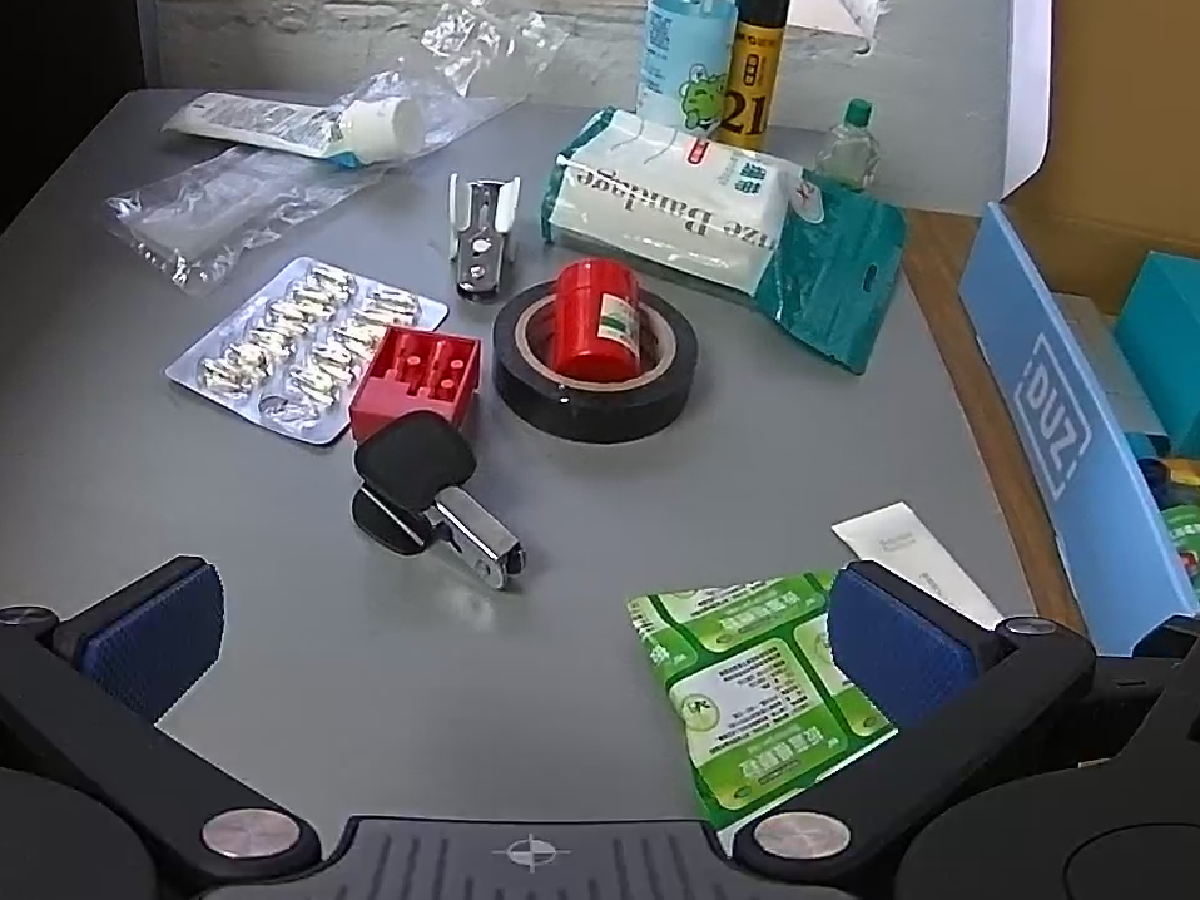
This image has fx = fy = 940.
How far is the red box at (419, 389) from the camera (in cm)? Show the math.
Real size ≈ 3.4 cm
Endpoints: (363, 381), (471, 397)
Apparent size = √((471 − 363)² + (397 − 381)²) = 109 px
Distance from the camera = focal length × real size / apparent size = 940 × 3.4 / 109 = 29.3 cm
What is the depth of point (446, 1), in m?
0.505
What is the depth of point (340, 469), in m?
0.284
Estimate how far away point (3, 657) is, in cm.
7.9
